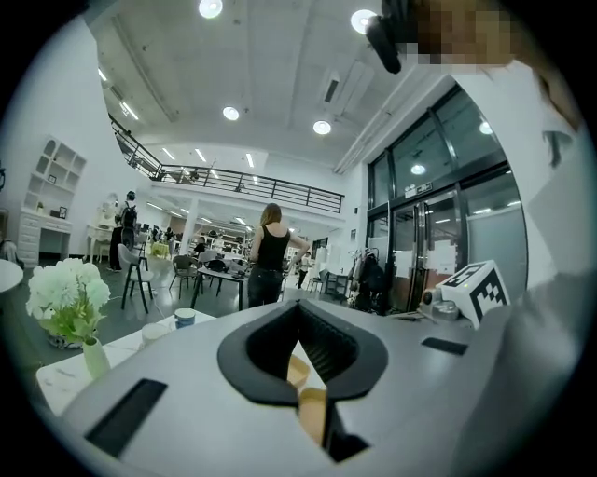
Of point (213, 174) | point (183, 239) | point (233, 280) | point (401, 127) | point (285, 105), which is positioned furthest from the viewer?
point (213, 174)

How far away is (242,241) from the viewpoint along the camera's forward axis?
14.460 ft

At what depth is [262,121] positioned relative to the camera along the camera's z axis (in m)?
3.87

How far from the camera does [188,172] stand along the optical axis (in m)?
4.20

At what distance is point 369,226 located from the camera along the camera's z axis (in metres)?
3.80

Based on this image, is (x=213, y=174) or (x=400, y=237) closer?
(x=400, y=237)

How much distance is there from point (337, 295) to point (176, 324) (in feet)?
13.33

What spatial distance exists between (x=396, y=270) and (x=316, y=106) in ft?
15.54

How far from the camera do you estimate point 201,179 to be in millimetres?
4296

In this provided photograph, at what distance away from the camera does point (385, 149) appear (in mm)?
3239

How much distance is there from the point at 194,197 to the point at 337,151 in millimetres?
5116

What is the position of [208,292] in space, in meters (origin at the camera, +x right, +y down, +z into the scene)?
(-1.803, 1.212, 2.516)

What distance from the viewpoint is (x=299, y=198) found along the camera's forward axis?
15.426 feet

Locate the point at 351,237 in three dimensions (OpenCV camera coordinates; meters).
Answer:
(1.669, 0.102, 4.065)

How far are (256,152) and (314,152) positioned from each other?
6.905ft

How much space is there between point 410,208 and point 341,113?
315.5cm

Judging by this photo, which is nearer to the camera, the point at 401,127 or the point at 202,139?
the point at 401,127

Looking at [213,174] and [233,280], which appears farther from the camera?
[213,174]

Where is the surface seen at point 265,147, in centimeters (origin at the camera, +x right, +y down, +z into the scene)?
(-105.9, -301.8, 441.6)

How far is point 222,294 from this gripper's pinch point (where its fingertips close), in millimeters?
3163

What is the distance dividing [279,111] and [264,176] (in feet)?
7.21

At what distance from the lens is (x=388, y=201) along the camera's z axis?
9.887 ft

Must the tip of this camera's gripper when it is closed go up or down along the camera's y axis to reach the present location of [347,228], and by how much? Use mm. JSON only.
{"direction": "up", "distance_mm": 215}

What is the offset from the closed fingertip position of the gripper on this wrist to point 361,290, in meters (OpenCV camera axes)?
(1.516, 1.262, 2.850)

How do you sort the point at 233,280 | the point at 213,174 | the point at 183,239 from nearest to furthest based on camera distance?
the point at 233,280
the point at 183,239
the point at 213,174

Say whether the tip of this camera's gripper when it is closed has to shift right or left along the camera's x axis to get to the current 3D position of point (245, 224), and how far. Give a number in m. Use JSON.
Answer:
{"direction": "left", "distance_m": 1.770}

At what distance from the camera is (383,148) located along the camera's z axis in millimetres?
3260
